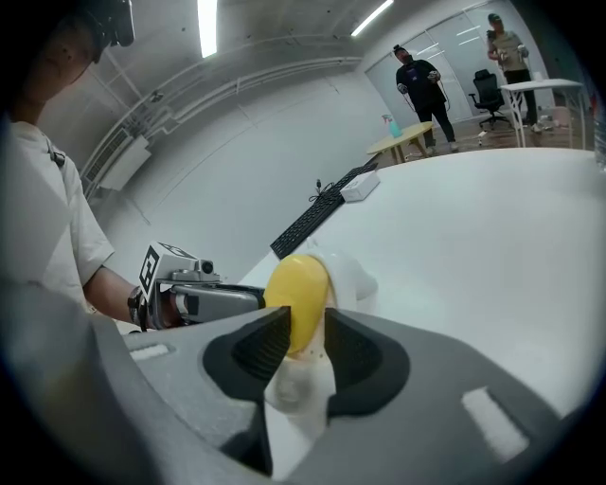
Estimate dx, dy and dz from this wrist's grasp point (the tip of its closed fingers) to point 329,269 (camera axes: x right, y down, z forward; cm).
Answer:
(2.4, -2.7, 0.7)

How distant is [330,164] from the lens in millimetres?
2810

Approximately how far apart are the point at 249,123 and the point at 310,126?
1.203 metres

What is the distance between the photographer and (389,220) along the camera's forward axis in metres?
0.215

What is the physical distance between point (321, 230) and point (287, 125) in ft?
9.783

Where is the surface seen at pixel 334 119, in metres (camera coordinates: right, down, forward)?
(0.602, -2.665, 2.646)

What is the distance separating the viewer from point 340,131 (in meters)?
2.743

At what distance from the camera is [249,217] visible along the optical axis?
2.413 metres

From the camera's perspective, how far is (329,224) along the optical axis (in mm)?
342

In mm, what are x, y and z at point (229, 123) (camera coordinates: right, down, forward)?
(-1411, -2054, 1959)

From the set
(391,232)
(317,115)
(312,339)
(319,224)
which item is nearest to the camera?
(312,339)

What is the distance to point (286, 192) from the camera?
8.498ft

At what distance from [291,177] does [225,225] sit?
58.43 inches

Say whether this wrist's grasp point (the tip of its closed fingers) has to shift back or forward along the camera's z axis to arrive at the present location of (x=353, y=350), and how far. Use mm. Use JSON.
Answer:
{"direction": "back", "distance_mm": 41}

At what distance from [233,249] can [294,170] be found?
1.865 metres

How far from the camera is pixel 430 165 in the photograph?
0.241 meters

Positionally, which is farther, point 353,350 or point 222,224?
point 222,224

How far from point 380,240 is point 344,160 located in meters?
3.293

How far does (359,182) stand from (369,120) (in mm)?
4249

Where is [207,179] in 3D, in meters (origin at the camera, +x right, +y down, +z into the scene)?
(-1.702, -0.988, 2.025)

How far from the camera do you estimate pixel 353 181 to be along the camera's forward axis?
0.356 meters

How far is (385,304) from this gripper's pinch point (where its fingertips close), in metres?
0.091

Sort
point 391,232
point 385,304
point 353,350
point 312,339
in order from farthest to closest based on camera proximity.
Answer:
point 391,232 → point 385,304 → point 312,339 → point 353,350

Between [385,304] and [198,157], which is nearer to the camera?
[385,304]

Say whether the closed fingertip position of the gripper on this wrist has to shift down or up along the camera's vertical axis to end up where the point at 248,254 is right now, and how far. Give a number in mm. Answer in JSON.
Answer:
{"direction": "down", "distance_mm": 257}

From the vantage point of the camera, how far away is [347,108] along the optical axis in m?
2.688

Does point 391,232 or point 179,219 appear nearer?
point 391,232
